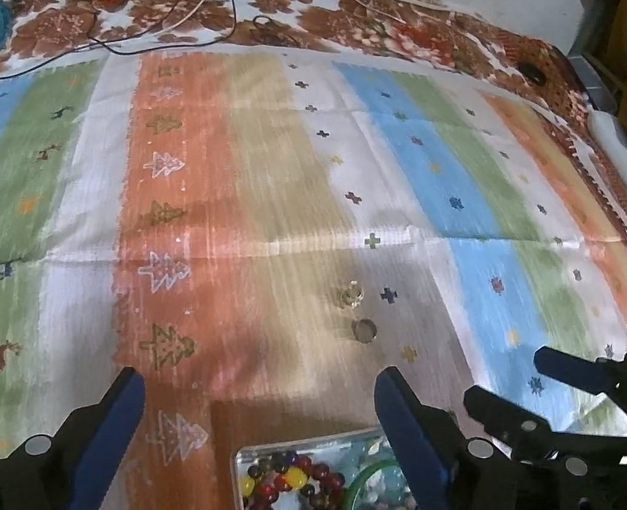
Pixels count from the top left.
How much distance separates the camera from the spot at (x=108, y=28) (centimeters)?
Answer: Approx. 51.4 cm
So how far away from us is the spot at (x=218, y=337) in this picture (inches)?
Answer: Approx. 10.4 in
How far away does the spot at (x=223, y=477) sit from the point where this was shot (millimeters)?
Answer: Approx. 205 mm
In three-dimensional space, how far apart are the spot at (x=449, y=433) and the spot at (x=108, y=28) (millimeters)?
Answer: Approx. 753 mm
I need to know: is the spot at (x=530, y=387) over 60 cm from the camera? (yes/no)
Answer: No
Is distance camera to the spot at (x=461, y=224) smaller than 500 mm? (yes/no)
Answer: Yes
